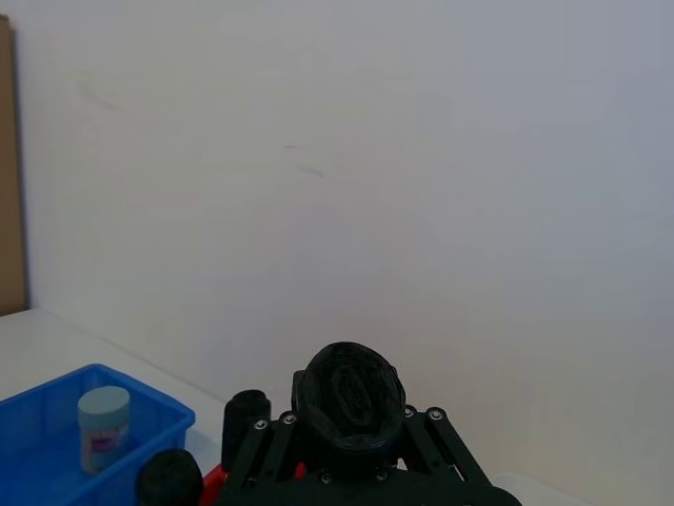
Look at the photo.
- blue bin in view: yep
